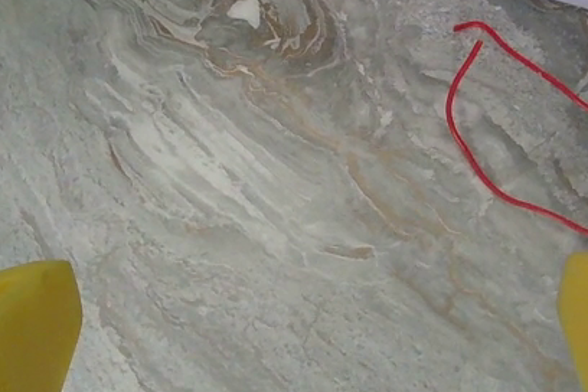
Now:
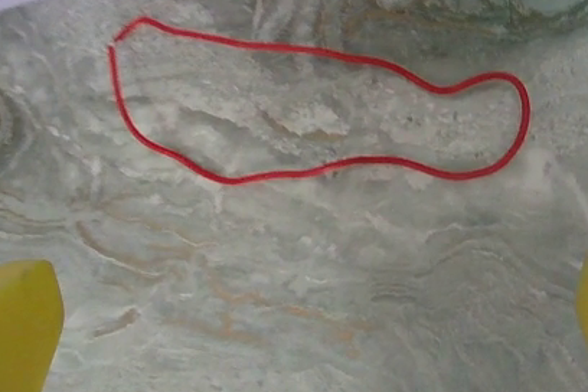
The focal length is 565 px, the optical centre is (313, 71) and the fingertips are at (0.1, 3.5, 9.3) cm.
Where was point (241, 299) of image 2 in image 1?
[470, 294]
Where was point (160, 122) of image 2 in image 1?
[460, 115]
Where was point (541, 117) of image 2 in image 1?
out of view
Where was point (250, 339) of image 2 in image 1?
[463, 329]
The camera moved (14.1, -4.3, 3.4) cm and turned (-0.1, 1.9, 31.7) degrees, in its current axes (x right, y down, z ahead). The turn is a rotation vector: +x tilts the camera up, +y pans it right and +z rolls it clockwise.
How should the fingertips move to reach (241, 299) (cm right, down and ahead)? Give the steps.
Same point in image 1: (470, 294)
Lens distortion: small
Without the rotation = (470, 294) rotated by (0.1, -1.9, -31.7) degrees = (543, 181)
Shift in x = 543 - 241 = 302 px
Pixels from centre = 543 - 313 = 230 px
Depth = (focal length * move right - pixels from centre * move ahead) / shift = (565 * 14.1 - 230 * 3.4) / 302 = (7966.5 - 782) / 302 = 7184.5 / 302 = 23.8 cm
Right of the camera = (x - centre x) * depth / focal length = (241 - 313) * 23.8 / 565 = -3.0 cm
Down from the camera = (y - centre y) * depth / focal length = (299 - 71) * 23.8 / 565 = 9.6 cm
From the fingertips = (right, down, depth) - fingertips = (-3.0, 9.6, 23.8) - (0.1, 3.5, 9.3) = (-3.1, 6.1, 14.5) cm
Is that point where the fingertips would close? no
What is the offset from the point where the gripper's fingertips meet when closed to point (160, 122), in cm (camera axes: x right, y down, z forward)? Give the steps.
Same point in image 1: (460, 115)
Lens distortion: small
Without the rotation = (460, 115) rotated by (0.1, -1.9, -31.7) degrees = (442, 36)
Shift in x = 442 - 160 = 282 px
Pixels from centre = 442 - 313 = 129 px
Depth = (focal length * move right - pixels from centre * move ahead) / shift = (565 * 14.1 - 129 * 3.4) / 282 = (7966.5 - 438.6) / 282 = 7527.9 / 282 = 26.7 cm
Right of the camera = (x - centre x) * depth / focal length = (160 - 313) * 26.7 / 565 = -7.2 cm
Down from the camera = (y - centre y) * depth / focal length = (122 - 71) * 26.7 / 565 = 2.4 cm
From the fingertips = (right, down, depth) - fingertips = (-7.2, 2.4, 26.7) - (0.1, 3.5, 9.3) = (-7.3, -1.1, 17.4) cm
Is that point where the fingertips would close? no
